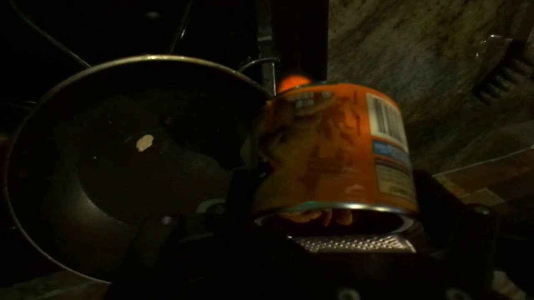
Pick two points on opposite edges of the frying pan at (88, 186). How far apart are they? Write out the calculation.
True size ≈ 17.6 cm
Edge pixels: (20, 229), (235, 71)
Apparent size = √((235 - 20)² + (229 - 71)²) = 267 px
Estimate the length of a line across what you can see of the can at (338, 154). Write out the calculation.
True size ≈ 6.6 cm
Edge pixels: (259, 152), (408, 156)
Apparent size = √((408 - 259)² + (156 - 152)²) = 149 px
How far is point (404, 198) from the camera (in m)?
0.122
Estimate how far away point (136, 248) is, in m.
0.094
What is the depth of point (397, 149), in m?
0.133
